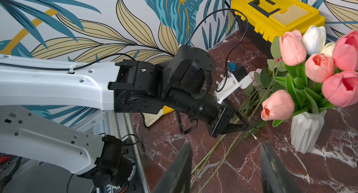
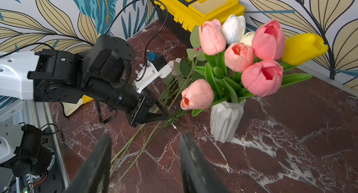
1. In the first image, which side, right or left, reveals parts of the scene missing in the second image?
left
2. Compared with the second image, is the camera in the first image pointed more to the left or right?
left
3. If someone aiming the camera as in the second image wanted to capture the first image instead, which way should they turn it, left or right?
left
